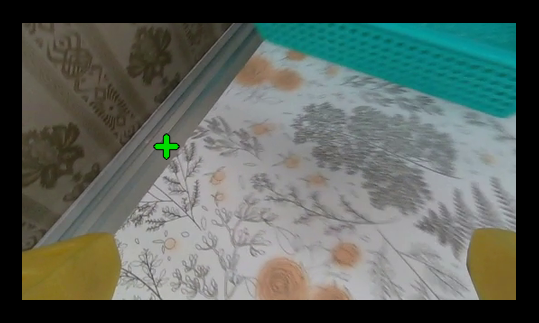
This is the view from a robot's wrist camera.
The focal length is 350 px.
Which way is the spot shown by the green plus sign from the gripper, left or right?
Left, no doubt.
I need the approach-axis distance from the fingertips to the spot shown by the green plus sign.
9.0 in more.
